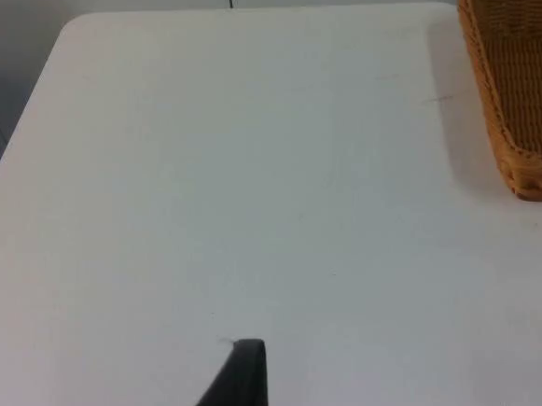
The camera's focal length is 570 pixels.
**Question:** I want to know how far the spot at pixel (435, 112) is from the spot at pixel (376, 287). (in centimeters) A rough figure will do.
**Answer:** It comes to 23 centimeters.

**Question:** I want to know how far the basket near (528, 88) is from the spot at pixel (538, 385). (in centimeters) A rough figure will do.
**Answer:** It comes to 34 centimeters.

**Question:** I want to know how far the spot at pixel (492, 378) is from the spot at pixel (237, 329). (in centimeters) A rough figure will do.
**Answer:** It comes to 19 centimeters.

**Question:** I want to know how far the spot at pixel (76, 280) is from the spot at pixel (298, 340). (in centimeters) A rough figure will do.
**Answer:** It comes to 19 centimeters.

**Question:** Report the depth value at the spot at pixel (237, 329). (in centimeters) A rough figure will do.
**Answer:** Estimated at 44 centimeters.

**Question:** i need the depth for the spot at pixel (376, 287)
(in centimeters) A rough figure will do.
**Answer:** Close to 46 centimeters.

